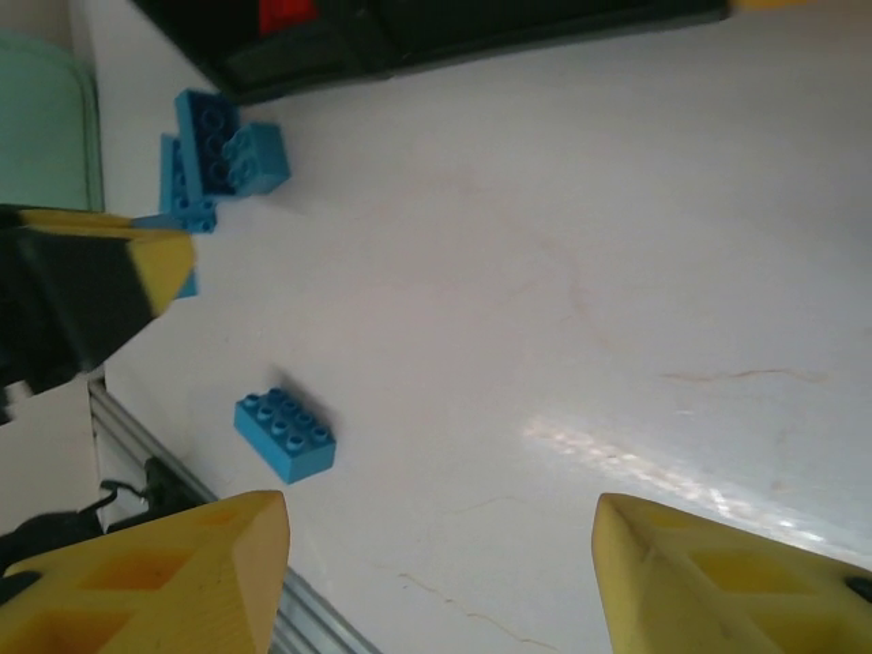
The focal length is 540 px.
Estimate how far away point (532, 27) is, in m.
0.156
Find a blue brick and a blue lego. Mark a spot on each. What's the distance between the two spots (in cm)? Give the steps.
Blue brick: at (207, 116), depth ~ 32.7 cm
Blue lego: at (297, 446), depth ~ 29.8 cm
Difference in the image plane ~ 20.6 cm
Depth difference = 32.7 - 29.8 = 2.9 cm
Distance = sqrt(difference in the image plane**2 + depth difference**2) = sqrt(20.6**2 + 2.9**2) = 20.8 cm
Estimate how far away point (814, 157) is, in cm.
14.0
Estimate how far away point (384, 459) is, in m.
0.286
